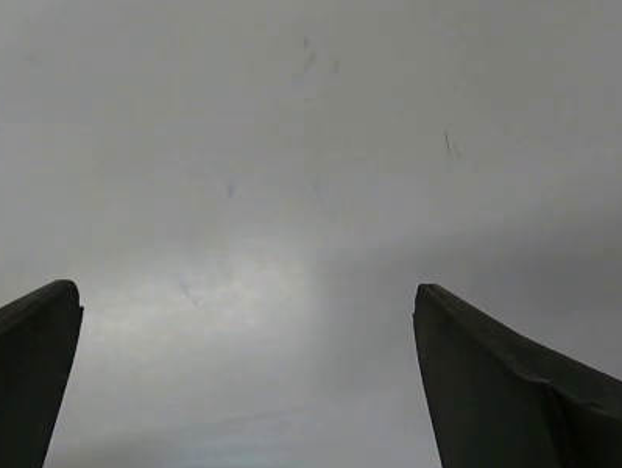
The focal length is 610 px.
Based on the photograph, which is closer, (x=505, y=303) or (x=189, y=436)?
(x=505, y=303)

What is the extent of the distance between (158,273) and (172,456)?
0.10 meters

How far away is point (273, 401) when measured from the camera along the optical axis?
12.65 inches

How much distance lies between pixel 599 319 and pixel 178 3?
0.901 feet

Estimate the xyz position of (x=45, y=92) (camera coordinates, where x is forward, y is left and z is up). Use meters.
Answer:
(0.352, 0.158, 0.084)

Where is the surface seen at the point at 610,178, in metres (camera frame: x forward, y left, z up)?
(0.299, -0.142, 0.026)

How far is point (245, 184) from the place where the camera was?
1.079 feet

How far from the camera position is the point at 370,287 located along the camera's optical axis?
1.035 ft

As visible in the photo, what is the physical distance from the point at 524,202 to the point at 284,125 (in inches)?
5.01

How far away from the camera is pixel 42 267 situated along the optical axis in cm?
34.6

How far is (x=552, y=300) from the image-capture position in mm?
301

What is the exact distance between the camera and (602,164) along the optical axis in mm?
300

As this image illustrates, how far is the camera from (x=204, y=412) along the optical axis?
327mm

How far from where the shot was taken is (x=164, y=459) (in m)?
0.33

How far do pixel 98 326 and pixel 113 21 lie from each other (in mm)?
177

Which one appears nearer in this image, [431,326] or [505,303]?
[431,326]

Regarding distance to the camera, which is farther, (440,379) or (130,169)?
(130,169)

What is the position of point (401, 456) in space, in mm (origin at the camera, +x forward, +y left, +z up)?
(309, -44, -110)

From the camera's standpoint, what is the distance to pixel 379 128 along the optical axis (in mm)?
318

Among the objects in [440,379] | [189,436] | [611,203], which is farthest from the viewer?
[189,436]

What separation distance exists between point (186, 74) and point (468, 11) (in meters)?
0.15

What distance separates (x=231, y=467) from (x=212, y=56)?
0.729 feet

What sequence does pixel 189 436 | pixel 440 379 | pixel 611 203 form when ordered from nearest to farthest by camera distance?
1. pixel 440 379
2. pixel 611 203
3. pixel 189 436
